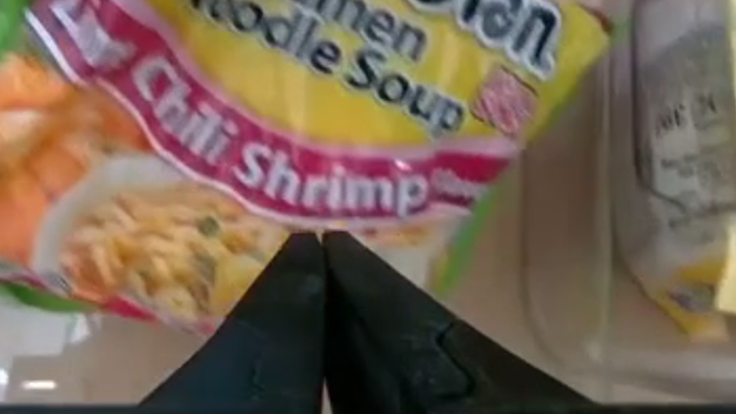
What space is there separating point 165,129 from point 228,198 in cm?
1.9

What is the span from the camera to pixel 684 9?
17.1 cm

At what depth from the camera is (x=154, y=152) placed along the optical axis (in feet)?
0.42

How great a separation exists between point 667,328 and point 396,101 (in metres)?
0.17

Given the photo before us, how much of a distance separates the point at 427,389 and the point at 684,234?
12.4cm

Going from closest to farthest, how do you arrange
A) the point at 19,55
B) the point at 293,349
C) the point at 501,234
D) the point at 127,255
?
the point at 293,349 < the point at 19,55 < the point at 127,255 < the point at 501,234

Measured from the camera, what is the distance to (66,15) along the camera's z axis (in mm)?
110

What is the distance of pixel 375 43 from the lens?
128mm

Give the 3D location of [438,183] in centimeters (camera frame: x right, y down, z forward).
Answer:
(1.4, -0.5, 14.5)

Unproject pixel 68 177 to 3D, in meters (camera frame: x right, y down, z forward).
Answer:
(-0.059, -0.006, 0.126)

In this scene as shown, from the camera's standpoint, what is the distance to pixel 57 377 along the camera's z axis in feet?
0.65

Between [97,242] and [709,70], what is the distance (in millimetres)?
138

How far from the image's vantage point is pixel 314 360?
0.07 metres

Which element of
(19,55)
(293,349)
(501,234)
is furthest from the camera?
(501,234)

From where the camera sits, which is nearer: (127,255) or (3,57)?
(3,57)

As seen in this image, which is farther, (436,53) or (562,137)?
(562,137)

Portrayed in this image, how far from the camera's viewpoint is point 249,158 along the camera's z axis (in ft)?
0.43

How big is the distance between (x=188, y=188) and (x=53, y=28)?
40 millimetres

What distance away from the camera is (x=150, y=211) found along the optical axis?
0.13 m

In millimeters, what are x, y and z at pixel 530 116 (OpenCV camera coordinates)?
(33, -19, 145)

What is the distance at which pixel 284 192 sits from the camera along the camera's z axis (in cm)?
13.4

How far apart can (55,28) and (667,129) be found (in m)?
0.14

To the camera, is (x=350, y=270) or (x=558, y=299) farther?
(x=558, y=299)
